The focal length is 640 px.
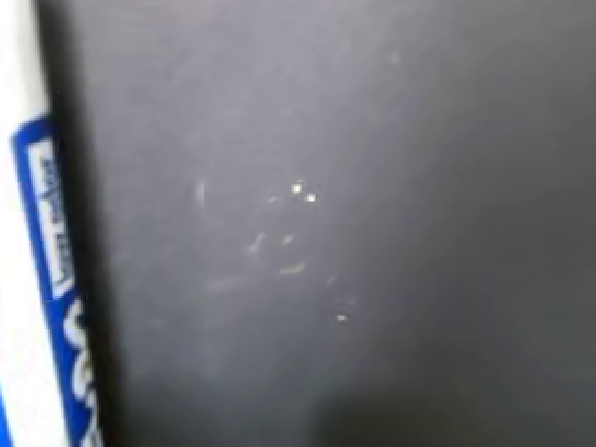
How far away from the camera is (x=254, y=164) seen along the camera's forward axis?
0.288 feet

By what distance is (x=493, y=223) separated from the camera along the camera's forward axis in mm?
89

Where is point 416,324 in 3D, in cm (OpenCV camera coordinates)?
(1.7, 1.5, 9.6)

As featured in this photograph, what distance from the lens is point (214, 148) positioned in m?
0.09

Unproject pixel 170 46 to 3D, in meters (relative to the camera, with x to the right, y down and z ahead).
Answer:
(-0.017, -0.023, 0.082)

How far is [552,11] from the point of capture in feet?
0.26

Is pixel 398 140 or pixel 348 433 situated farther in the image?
pixel 348 433

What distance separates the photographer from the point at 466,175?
0.285 feet

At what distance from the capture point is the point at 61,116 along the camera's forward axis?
3.40 inches

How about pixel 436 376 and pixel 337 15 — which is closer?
pixel 337 15

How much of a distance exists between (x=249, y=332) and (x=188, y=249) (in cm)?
1.6

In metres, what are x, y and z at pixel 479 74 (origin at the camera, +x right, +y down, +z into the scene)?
(0.022, -0.019, 0.081)

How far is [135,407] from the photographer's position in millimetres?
107

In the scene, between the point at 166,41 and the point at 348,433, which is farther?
the point at 348,433

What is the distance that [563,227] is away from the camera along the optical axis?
89 mm

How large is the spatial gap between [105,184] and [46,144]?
0.045 ft

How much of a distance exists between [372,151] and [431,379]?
37 mm

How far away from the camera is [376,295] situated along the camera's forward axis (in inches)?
3.74

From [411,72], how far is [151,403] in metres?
0.07

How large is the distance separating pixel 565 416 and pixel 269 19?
2.86 inches
